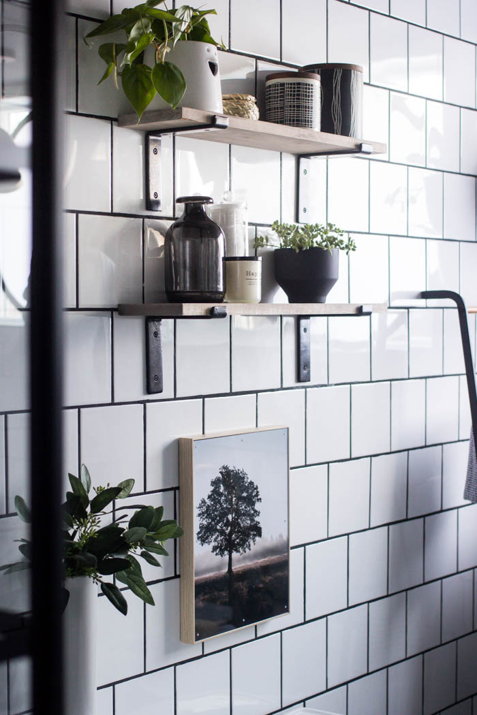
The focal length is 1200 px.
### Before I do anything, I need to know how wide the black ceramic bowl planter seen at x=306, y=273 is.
Somewhere near 0.11 meters.

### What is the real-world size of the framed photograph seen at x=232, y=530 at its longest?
Somewhere around 0.34 meters.

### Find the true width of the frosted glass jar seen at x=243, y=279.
That'd be about 0.06 meters.

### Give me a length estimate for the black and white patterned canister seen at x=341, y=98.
Estimated 0.13 meters.

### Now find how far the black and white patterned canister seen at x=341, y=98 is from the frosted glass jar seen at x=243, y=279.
approx 0.41 meters

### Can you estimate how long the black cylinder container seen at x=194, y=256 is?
0.17 meters or so.

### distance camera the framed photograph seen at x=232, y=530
2.06 meters, roughly.

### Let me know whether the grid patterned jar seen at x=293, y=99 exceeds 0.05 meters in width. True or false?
True

